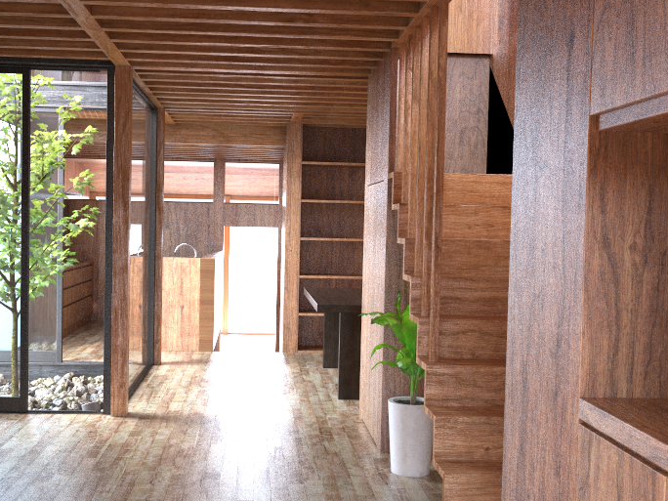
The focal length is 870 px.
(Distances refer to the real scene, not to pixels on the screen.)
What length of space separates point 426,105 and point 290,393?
10.2 feet

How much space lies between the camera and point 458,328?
3.93m

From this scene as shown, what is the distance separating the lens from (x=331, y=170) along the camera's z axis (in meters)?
9.04

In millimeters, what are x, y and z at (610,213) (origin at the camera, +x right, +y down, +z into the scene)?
(629, -84, 1994)

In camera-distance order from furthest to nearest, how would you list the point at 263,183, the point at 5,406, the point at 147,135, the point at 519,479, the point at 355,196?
the point at 263,183
the point at 355,196
the point at 147,135
the point at 5,406
the point at 519,479

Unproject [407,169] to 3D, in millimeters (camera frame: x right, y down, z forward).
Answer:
(387, -427, 4585)

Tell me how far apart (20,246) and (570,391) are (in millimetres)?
4455

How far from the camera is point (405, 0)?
3856 millimetres

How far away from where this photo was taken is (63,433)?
5168 millimetres

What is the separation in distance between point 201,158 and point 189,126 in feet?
6.81

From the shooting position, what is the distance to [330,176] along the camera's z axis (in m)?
9.04

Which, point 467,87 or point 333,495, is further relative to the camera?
point 467,87

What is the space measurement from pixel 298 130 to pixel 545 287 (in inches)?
258

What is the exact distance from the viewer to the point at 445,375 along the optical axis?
372 cm

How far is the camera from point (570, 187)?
2.08 meters

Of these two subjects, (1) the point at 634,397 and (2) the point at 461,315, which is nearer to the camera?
(1) the point at 634,397

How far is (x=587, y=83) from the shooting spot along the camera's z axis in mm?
1995

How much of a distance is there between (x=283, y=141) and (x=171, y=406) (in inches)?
150

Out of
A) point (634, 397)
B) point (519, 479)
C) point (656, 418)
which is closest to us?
point (656, 418)

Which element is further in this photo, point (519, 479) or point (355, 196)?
point (355, 196)

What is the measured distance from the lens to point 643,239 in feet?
6.57

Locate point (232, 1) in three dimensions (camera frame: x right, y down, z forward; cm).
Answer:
(-47, -115, 401)

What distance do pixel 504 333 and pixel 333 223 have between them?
205 inches
